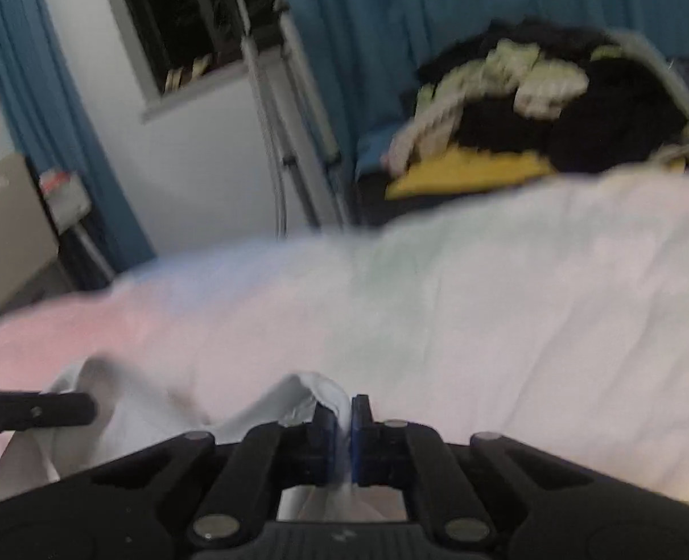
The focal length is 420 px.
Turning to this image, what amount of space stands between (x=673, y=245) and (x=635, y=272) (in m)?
0.045

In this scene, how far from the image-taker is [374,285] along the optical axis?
0.950 ft

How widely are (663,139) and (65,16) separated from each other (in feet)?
6.634

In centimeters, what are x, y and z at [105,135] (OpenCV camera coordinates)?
(-98.1, -61.0, 148.4)

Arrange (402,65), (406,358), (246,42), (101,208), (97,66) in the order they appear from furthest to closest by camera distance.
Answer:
1. (101,208)
2. (97,66)
3. (402,65)
4. (246,42)
5. (406,358)

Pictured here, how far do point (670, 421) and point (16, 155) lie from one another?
1355mm

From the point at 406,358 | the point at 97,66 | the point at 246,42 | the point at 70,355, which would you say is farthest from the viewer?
the point at 97,66

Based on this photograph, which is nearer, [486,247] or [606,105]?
[486,247]

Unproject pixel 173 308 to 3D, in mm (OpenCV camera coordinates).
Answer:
(-141, 22, 332)

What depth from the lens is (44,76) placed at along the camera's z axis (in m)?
1.261

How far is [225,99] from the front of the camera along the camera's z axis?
134.6 centimetres

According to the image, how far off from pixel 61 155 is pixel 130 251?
1.751 ft

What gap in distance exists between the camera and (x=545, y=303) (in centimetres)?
23.0

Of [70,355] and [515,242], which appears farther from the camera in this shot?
[70,355]

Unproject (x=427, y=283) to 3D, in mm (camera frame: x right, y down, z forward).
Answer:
(54, 2, 275)

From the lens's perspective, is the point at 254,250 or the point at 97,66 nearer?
the point at 254,250

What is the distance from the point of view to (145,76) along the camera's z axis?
1.383 m

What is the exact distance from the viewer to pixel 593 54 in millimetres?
750

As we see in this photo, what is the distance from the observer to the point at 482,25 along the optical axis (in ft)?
3.432

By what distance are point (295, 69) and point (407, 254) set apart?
790 mm

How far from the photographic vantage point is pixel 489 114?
2.793 ft

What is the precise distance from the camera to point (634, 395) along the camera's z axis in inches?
6.40

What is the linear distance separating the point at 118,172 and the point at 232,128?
58.6cm
